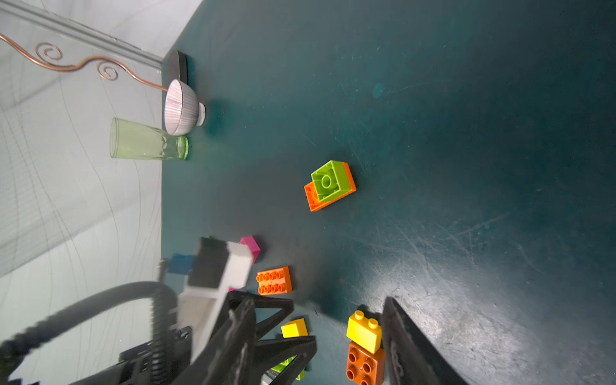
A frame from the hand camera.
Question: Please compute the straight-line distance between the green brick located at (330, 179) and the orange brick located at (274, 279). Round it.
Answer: 17 cm

